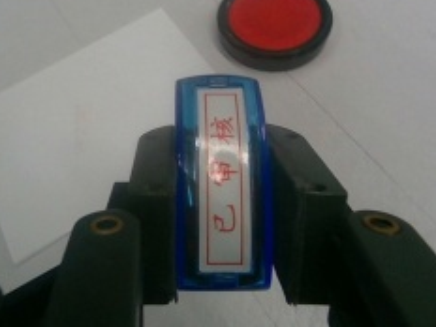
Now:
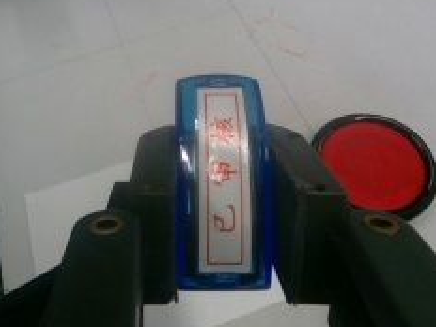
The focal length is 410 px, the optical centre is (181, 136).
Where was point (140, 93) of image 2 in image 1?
[54, 5]
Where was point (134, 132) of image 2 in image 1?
[55, 40]
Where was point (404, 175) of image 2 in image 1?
[303, 18]
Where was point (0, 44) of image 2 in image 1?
out of view
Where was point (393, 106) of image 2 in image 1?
out of view
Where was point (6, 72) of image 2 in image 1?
out of view
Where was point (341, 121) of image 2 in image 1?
out of view
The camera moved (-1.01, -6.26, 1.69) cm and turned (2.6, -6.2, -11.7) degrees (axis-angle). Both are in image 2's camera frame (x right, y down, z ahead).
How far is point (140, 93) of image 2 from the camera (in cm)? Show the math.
Match in image 1: (54, 5)
Lens distortion: small
With the camera's turn undone = (54, 5) rotated by (-2.6, 6.2, 11.7) degrees = (128, 10)
Shift in y = 10 - 93 = -83 px
Pixels from centre = 10 - 136 = -126 px
Depth = (focal length × move down - pixels from centre × move ahead) / shift = (410 × (-6.26) - (-126) × 1.69) / (-83) = (-2566.6 - (-212.94)) / (-83) = -2353.66 / (-83) = 28.4 cm
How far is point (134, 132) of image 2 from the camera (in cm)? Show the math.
Match in image 1: (55, 40)
Lens distortion: small
With the camera's turn undone = (55, 40) rotated by (-2.6, 6.2, 11.7) degrees = (122, 43)
Shift in y = 43 - 132 = -89 px
Pixels from centre = 43 - 136 = -93 px
Depth = (focal length × move down - pixels from centre × move ahead) / shift = (410 × (-6.26) - (-93) × 1.69) / (-89) = (-2566.6 - (-157.17)) / (-89) = -2409.43 / (-89) = 27.1 cm
